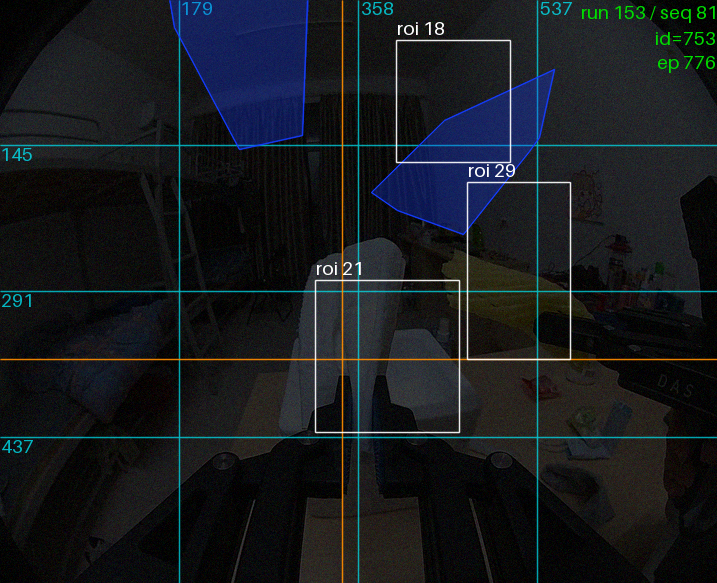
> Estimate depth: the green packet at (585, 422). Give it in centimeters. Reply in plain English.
30.2 cm.
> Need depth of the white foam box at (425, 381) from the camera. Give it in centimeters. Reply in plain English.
31.8 cm.
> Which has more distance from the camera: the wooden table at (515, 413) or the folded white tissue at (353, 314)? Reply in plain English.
Probably the wooden table.
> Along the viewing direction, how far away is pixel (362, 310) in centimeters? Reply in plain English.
Its depth is about 13.3 cm.
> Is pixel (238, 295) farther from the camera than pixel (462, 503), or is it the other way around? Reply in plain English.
I'd go with pixel (238, 295).
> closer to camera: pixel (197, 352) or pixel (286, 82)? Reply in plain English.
Pretty sure it's pixel (197, 352).
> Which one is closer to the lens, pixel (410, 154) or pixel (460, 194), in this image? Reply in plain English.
The closer one is pixel (460, 194).
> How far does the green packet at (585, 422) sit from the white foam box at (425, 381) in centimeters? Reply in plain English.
Approximately 29.2 cm.
